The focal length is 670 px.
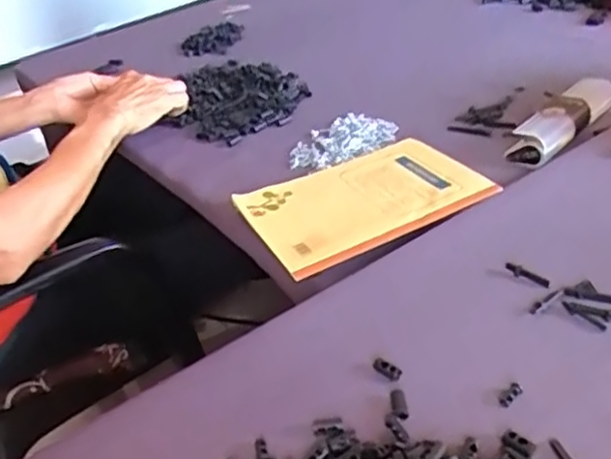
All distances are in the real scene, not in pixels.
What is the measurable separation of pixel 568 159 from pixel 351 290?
292 mm

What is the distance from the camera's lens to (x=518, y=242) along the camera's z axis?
52.7 centimetres

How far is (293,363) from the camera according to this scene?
435 millimetres

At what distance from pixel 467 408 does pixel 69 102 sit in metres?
0.671

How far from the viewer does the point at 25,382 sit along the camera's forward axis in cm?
75.4

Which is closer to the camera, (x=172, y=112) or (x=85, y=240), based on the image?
(x=85, y=240)

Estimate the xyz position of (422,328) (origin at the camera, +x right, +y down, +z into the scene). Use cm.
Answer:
(8.1, 6.9, 46.2)

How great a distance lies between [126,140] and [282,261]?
0.307 m

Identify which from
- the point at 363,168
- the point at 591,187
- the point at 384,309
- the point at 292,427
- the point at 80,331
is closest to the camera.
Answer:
the point at 292,427

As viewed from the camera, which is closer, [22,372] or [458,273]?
[458,273]

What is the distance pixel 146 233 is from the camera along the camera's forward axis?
2.452ft

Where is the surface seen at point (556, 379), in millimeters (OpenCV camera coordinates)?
(159, 94, 422)

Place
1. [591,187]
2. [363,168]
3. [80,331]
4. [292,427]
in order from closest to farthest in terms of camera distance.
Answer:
1. [292,427]
2. [591,187]
3. [363,168]
4. [80,331]

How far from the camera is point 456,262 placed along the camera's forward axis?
51.7 centimetres

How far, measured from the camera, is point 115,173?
746 mm

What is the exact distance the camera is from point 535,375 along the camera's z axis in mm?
424

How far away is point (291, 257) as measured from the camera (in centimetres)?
56.4

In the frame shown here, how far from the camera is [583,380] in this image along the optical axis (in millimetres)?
419

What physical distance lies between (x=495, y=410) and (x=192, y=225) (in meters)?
0.460

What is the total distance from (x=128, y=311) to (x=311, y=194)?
0.283 metres

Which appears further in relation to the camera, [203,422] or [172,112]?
[172,112]

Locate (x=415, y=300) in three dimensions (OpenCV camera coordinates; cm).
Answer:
(8.0, 5.2, 48.5)

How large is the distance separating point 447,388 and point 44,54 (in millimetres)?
1612
